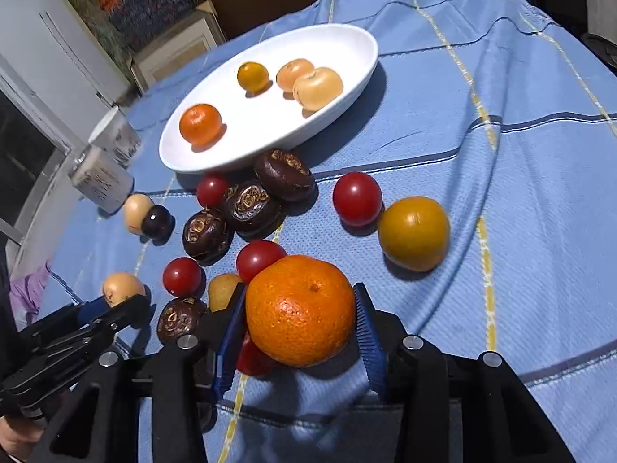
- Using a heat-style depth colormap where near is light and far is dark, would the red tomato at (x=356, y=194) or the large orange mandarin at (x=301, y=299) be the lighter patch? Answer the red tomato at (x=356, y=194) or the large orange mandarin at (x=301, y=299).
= the large orange mandarin
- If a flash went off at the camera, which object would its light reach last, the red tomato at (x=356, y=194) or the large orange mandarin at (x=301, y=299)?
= the red tomato
